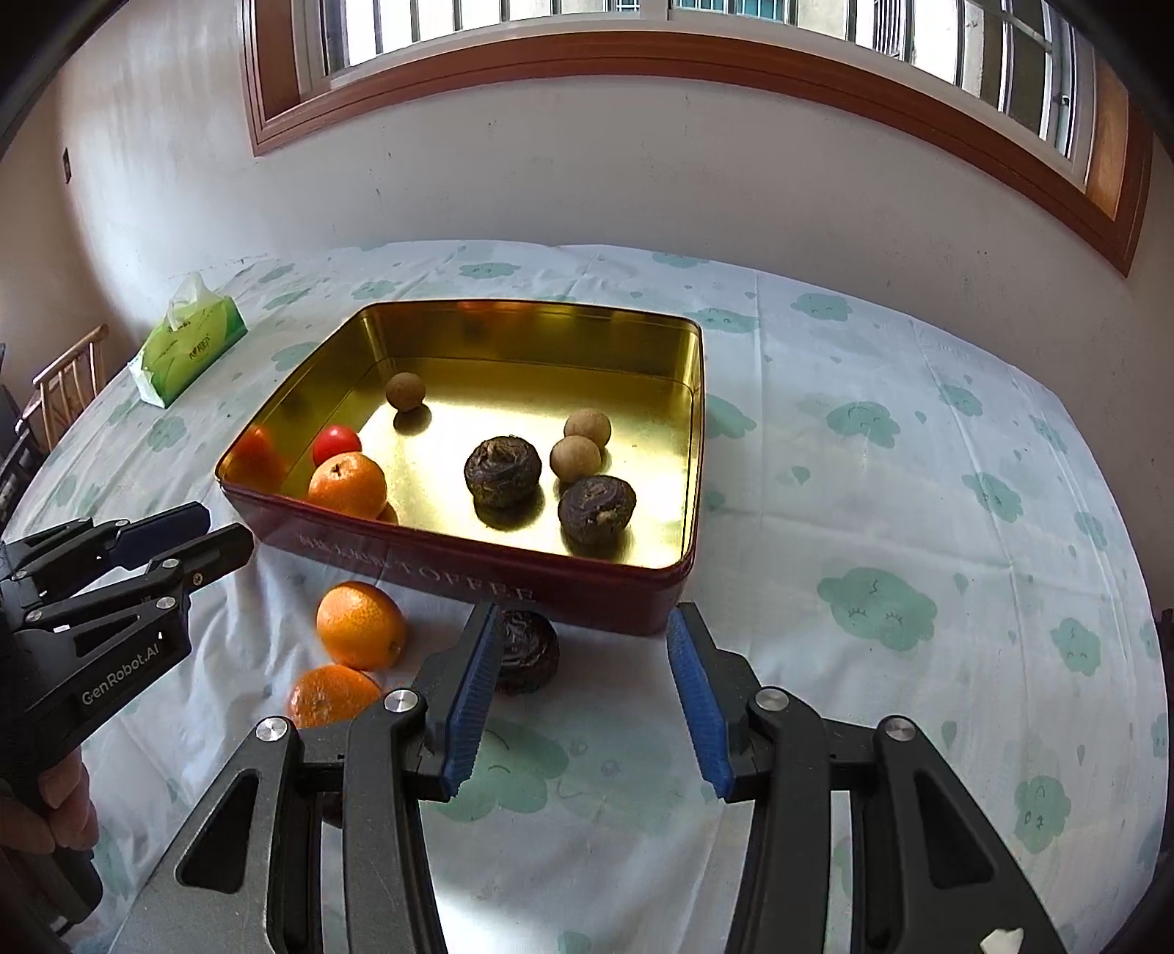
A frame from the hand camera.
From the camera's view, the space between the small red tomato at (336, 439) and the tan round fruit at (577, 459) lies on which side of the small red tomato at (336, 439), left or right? Right.
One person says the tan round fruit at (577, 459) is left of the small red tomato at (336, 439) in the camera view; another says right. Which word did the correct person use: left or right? Right.
